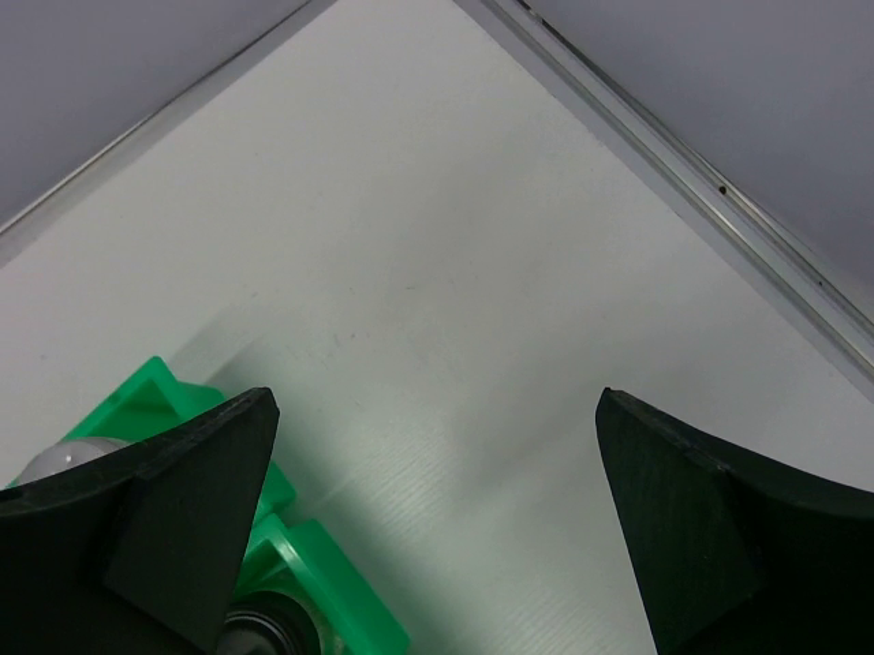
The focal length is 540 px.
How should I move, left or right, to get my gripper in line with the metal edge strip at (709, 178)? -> right
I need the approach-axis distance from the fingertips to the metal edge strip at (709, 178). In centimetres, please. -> 28.4
